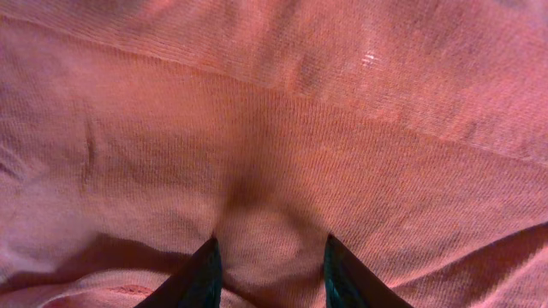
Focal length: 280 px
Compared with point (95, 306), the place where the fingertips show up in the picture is higher.
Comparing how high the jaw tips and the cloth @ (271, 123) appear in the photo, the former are lower.
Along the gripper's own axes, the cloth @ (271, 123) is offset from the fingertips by 0.1 centimetres left, 4.2 centimetres up and 1.5 centimetres forward.
